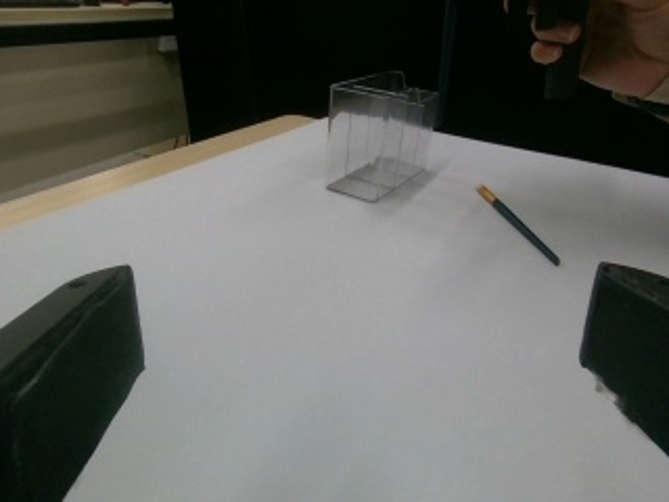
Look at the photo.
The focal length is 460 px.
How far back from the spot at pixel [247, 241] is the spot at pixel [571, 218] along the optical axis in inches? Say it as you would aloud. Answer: Three inches
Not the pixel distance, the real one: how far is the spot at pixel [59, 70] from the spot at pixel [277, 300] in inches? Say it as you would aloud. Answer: Fifty-nine inches
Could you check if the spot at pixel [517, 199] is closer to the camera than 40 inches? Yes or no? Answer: Yes
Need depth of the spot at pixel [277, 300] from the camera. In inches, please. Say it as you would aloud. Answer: Twelve inches
